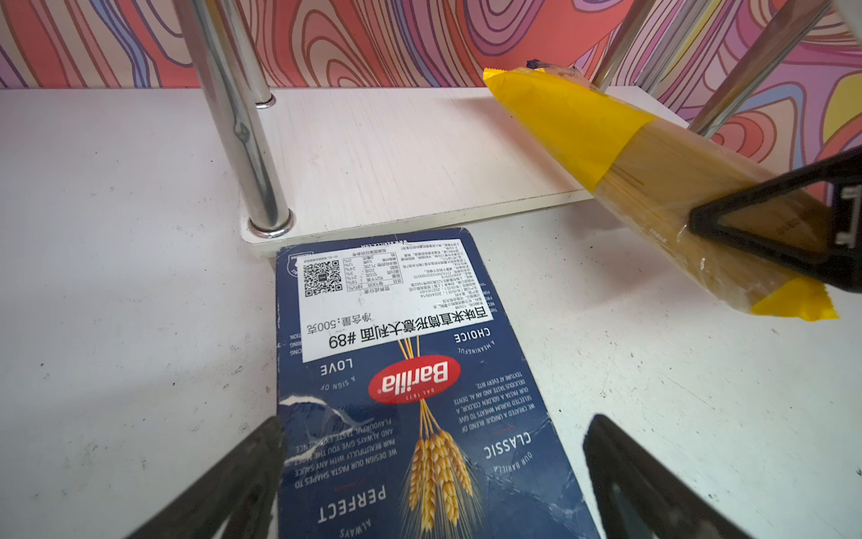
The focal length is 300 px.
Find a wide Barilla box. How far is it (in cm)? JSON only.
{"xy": [426, 450], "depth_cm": 14.6}
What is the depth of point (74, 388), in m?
0.194
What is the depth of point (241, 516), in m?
0.081
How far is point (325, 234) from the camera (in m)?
0.222
